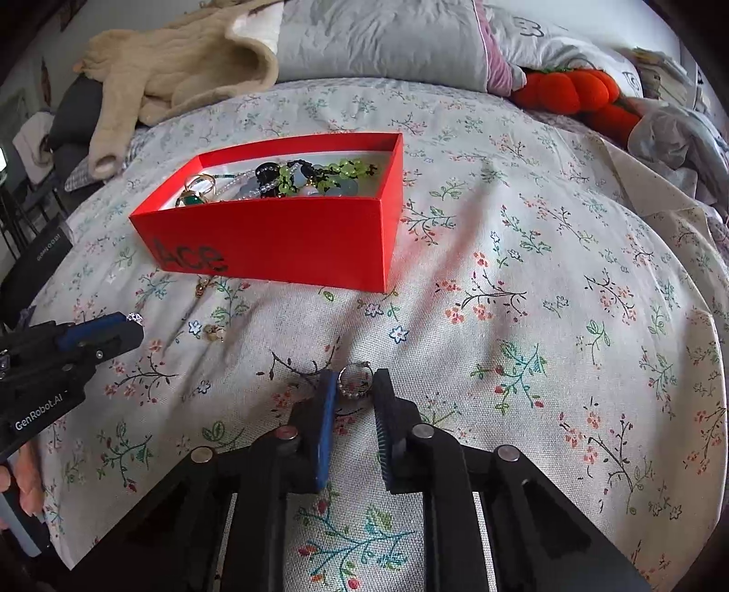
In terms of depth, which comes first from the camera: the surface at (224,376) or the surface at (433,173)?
the surface at (224,376)
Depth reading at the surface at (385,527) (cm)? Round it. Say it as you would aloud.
eight centimetres
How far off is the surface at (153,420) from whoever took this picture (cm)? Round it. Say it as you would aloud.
eleven centimetres
